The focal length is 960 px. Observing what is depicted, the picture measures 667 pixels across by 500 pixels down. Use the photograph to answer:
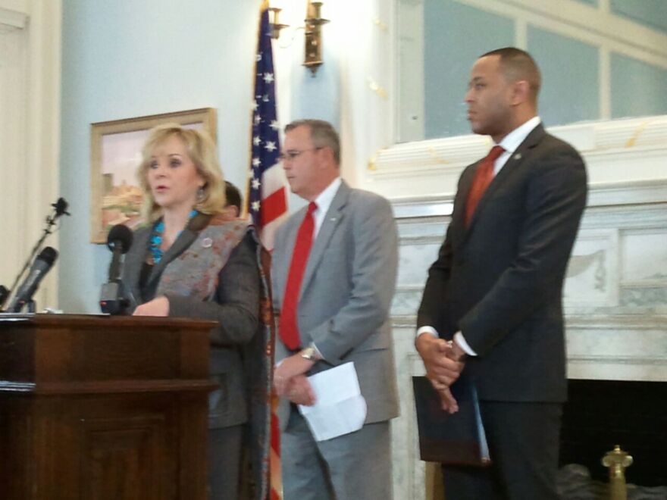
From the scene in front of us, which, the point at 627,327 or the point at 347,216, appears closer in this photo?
the point at 347,216

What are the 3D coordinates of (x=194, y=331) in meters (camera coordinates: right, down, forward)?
(-0.32, 0.19, 2.20)

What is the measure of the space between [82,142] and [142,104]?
0.48 meters

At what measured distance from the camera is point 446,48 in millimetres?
4379

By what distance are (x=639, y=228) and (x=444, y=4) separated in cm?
149

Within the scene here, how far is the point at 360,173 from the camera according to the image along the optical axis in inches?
172

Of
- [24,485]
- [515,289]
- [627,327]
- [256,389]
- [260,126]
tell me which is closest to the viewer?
[24,485]

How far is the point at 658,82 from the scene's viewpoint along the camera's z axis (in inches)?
149

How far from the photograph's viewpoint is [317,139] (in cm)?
310

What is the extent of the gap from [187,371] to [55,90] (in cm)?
379

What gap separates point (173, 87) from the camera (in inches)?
201

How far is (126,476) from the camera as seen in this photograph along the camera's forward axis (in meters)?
1.99

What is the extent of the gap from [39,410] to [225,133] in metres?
3.13

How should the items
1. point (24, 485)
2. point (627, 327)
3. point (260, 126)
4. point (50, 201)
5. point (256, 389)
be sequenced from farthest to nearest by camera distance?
point (50, 201)
point (260, 126)
point (627, 327)
point (256, 389)
point (24, 485)

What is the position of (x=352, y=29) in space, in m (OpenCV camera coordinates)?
(0.09, -1.01, 4.43)

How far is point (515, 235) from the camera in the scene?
7.61ft

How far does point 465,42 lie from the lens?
435 centimetres

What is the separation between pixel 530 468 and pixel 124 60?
3.82 m

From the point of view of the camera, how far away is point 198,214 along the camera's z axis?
2.81 m

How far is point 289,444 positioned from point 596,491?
1.47m

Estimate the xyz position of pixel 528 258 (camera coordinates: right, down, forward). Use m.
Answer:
(0.45, 0.02, 2.22)

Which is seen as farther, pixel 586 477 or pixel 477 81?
pixel 586 477
